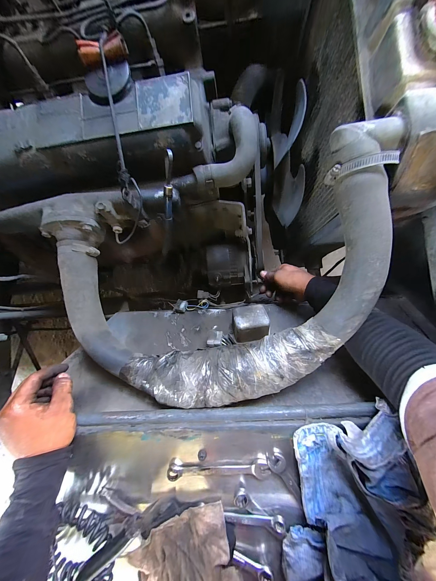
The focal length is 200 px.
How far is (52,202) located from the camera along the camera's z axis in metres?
0.37

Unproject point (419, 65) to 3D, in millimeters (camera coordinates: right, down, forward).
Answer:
(223, -249, 224)

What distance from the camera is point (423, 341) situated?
246 millimetres

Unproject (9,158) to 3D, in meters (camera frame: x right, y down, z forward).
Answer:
(-0.352, -0.223, 0.342)

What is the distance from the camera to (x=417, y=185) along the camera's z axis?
25.2 cm

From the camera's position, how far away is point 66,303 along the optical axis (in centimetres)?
35.4

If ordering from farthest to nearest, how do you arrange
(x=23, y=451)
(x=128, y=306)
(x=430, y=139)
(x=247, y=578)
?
1. (x=128, y=306)
2. (x=247, y=578)
3. (x=23, y=451)
4. (x=430, y=139)

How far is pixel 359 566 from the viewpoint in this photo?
248 millimetres

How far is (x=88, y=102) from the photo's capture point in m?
0.32

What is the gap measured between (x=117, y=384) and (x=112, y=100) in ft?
1.55

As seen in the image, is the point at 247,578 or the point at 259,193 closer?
the point at 247,578

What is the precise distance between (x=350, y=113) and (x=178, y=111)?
10.87 inches

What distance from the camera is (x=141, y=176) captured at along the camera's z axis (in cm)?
35.2

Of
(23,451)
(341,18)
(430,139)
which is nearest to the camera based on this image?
(430,139)

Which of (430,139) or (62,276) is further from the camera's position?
(62,276)

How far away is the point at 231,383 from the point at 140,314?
11.87 inches

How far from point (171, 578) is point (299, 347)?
0.35 m

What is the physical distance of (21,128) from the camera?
1.109 ft

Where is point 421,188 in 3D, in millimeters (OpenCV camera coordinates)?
(257, -129, 255)

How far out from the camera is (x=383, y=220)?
0.23m

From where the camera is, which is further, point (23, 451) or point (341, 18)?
point (341, 18)

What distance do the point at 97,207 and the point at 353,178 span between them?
0.39m

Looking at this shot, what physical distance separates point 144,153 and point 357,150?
30.2cm
